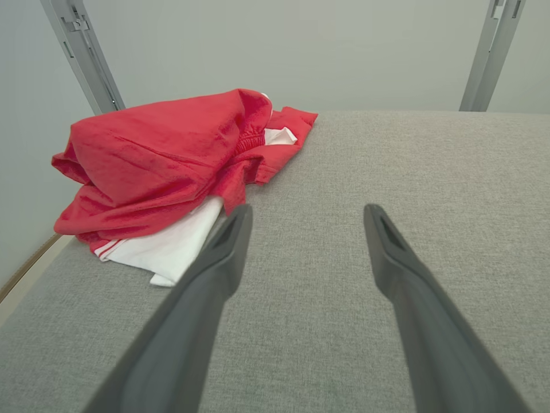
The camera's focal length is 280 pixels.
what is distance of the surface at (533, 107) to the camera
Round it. About 0.65 m
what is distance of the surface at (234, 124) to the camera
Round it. About 0.31 m
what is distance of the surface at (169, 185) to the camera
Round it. About 0.25 m
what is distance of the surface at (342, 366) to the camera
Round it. About 0.18 m
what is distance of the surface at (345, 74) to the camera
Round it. About 0.69 m
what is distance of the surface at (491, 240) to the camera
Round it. About 0.22 m
